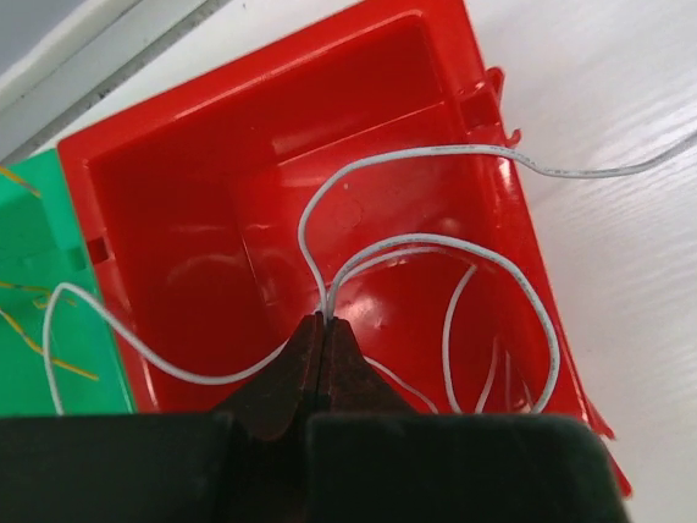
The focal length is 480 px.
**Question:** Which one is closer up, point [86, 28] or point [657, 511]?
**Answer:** The closer one is point [657, 511].

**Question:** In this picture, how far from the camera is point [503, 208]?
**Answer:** It's roughly 4.3 inches from the lens.

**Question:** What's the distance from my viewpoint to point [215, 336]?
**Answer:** Point [215, 336] sits about 6.7 inches away.

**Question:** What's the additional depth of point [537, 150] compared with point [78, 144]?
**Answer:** 1.6 inches more distance.

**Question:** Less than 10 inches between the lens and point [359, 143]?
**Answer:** yes

